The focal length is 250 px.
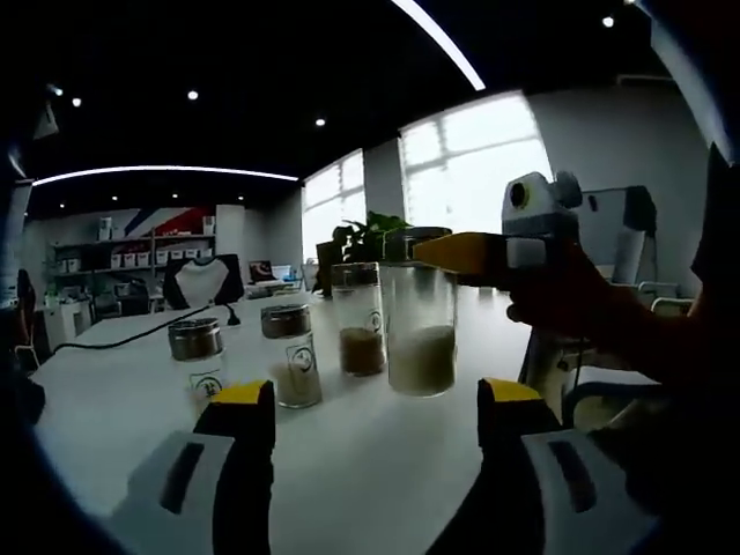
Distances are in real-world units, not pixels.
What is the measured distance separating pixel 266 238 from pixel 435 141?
4117mm

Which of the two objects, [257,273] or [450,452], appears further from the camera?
[257,273]

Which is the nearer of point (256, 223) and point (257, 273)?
point (257, 273)

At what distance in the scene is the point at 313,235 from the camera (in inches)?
162.61

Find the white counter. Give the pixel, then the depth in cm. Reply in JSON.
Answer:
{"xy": [347, 463], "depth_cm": 11.6}

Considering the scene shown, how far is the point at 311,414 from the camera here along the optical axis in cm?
17.4

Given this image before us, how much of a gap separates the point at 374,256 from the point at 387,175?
2262 mm

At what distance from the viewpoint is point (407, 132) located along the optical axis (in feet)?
8.946

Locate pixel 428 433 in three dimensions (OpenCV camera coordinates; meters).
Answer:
(0.035, 0.109, 0.142)

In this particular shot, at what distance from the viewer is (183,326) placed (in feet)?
0.416

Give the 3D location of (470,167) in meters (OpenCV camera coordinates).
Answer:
(0.975, -1.166, 2.271)

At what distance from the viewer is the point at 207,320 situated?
14.9cm

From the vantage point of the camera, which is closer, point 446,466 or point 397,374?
point 446,466

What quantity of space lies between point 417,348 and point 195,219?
214.60 inches

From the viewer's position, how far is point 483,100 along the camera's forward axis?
1.964m

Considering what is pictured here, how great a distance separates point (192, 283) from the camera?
0.973 meters

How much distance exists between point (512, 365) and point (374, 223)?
3.036 feet

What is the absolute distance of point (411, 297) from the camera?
15.6cm
